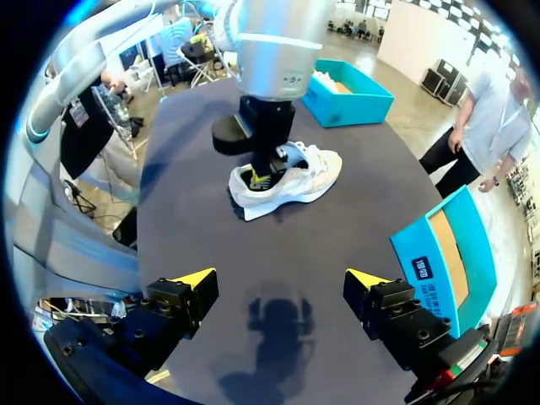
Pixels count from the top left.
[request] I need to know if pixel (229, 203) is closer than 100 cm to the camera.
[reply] yes
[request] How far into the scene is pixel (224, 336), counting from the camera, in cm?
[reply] 28.8 cm
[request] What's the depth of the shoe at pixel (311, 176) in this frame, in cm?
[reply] 37.6 cm
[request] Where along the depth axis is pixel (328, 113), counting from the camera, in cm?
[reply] 49.8 cm
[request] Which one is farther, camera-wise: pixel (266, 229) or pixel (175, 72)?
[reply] pixel (175, 72)
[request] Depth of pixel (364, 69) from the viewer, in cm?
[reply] 271.3 cm
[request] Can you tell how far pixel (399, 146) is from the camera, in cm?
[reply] 54.7 cm
